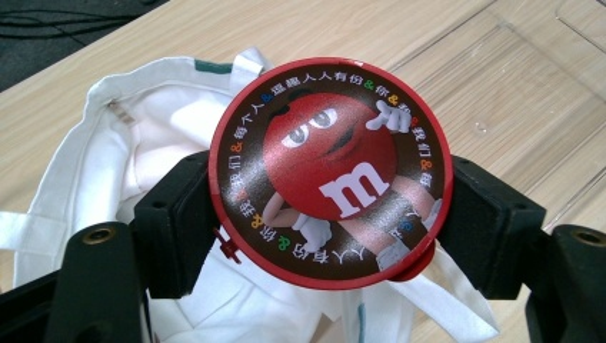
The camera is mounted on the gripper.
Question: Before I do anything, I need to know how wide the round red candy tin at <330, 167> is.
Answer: 6.8 cm or so.

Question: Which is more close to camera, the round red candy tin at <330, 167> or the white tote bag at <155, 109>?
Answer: The round red candy tin is closest.

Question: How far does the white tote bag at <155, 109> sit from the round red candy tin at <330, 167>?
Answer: approx 25.6 cm

